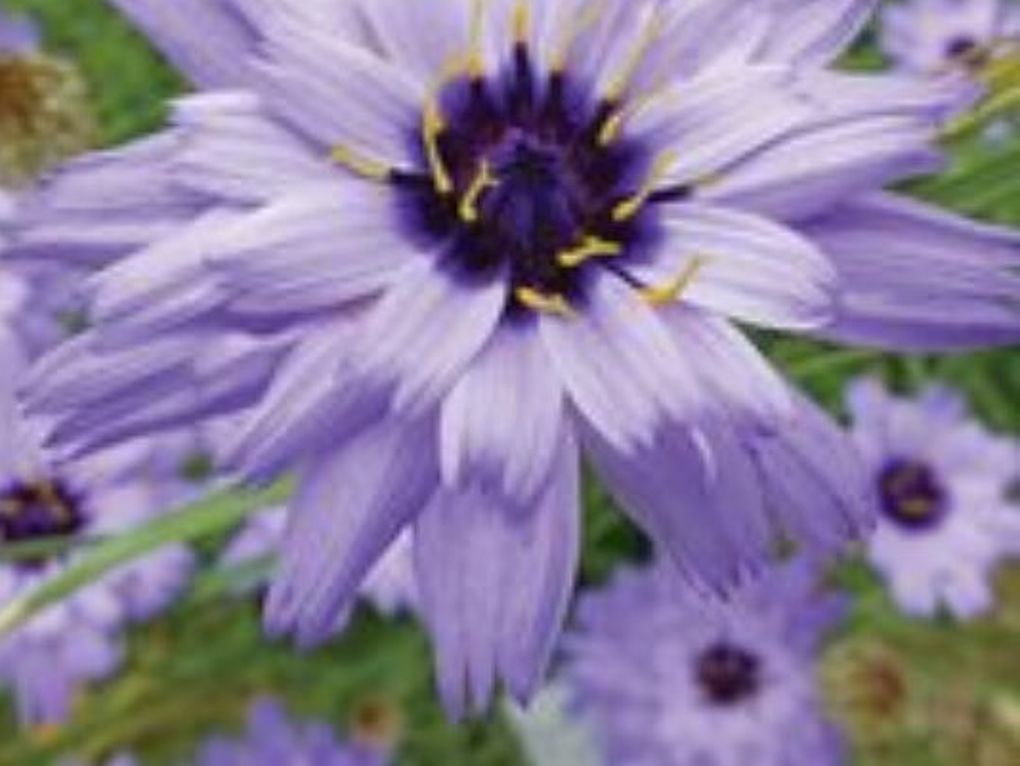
Looking at the picture, what's the actual width of the dark purple flower center at 531,182 in millimeters? Tell me briefly.
Answer:
Best guess: 12 millimeters.
need distance the dark purple flower center at 531,182 to the flower petal at 495,581
Give it in millimeters. Tell me briefly.
Answer:
Around 20 millimeters.
Before I do anything, I need to know how wide the flower petal at 495,581 is. Give it in millimeters. Tell me briefly.
Answer:
Close to 7 millimeters.
